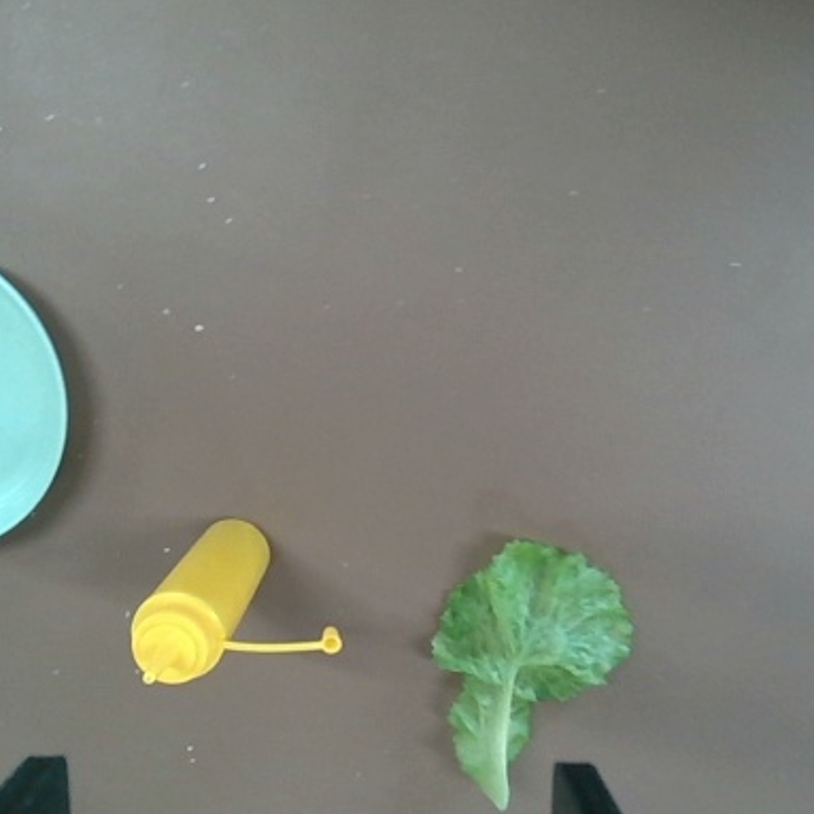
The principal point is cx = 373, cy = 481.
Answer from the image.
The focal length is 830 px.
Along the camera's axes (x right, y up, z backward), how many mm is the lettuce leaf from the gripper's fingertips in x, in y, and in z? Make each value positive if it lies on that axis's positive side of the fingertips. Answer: 114, -33, -359
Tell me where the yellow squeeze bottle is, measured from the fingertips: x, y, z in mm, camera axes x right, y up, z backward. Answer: -79, -10, -233
